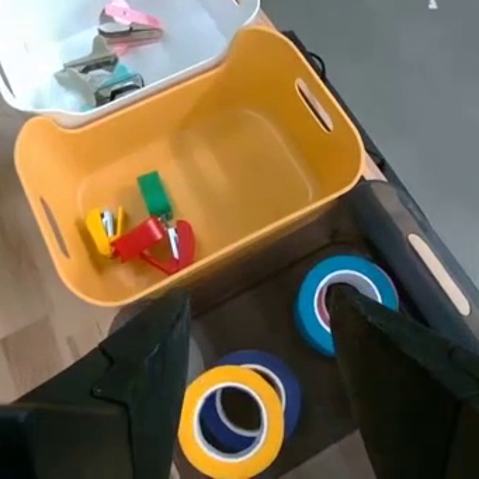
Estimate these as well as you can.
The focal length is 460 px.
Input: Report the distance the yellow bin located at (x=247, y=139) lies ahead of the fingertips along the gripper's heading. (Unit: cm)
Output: 28.1cm.
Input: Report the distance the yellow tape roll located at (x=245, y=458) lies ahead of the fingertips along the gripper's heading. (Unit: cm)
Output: 9.2cm.
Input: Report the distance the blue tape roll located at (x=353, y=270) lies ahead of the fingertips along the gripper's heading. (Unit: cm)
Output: 16.3cm.
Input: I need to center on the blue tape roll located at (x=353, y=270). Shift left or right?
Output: Right.
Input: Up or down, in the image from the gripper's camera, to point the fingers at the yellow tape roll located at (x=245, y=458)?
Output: Down.
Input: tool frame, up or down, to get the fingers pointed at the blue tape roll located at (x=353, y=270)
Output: Down.
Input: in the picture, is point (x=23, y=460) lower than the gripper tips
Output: Yes.
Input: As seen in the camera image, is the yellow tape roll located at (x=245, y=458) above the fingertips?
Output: No.
